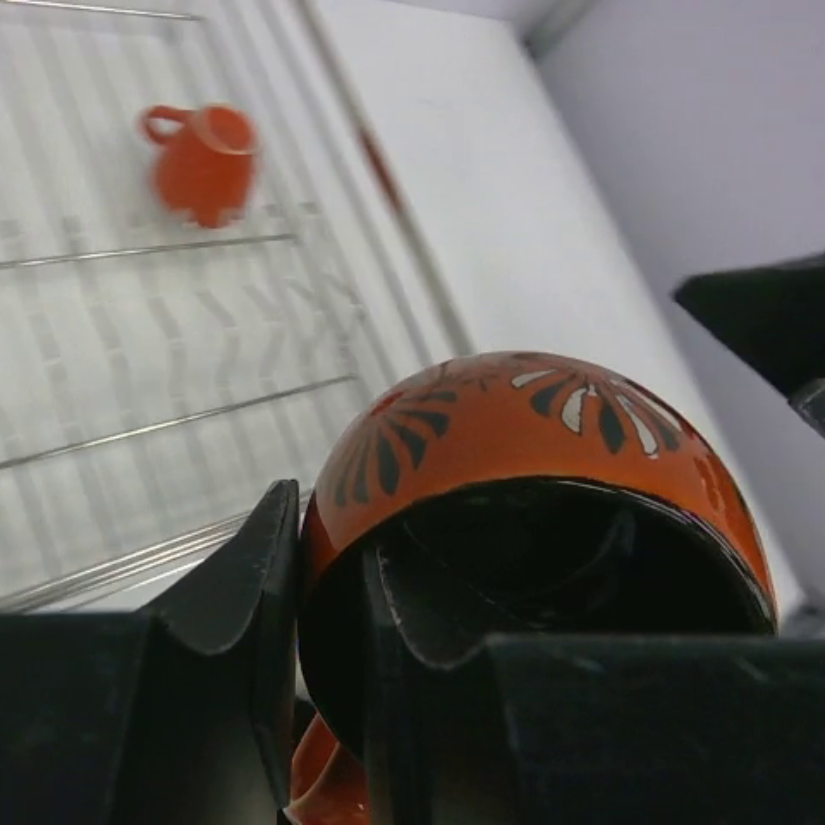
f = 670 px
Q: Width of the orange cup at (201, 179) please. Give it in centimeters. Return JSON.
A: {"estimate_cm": 6.1}
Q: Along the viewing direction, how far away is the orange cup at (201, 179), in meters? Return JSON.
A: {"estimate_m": 0.398}
